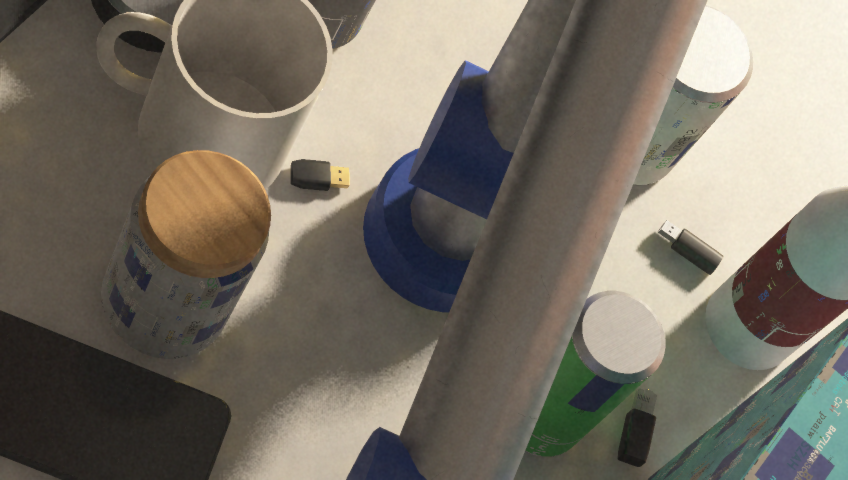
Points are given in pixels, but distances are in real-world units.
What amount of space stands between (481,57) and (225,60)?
172mm

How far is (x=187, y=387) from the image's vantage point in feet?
3.820

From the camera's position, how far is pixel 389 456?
941 millimetres

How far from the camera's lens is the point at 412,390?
47.69 inches

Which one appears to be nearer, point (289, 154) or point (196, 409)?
point (196, 409)

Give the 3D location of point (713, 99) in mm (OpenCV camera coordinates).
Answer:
(167, -81, 1208)

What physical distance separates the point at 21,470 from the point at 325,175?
25.4cm

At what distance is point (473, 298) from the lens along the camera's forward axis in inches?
37.30

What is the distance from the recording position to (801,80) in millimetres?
1382

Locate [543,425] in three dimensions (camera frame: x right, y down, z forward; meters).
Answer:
(0.067, 0.104, 1.175)

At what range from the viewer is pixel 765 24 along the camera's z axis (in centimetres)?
139.2

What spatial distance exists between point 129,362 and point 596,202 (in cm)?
33.7

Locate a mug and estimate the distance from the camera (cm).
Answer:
(233, 71), 125.2 cm

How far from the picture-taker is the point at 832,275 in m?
1.160

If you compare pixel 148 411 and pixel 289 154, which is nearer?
pixel 148 411

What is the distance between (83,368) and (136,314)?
49mm

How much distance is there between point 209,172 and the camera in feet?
3.560

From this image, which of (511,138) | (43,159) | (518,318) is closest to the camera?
(518,318)

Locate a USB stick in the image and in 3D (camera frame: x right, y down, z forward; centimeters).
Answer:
(318, 175), at (-6.3, -3.8, 124.0)
